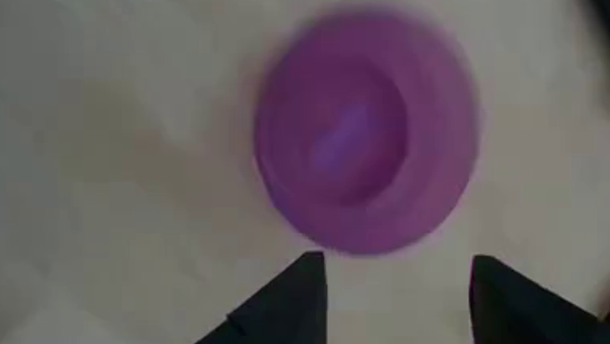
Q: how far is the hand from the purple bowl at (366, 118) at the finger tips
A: 19.5 centimetres.
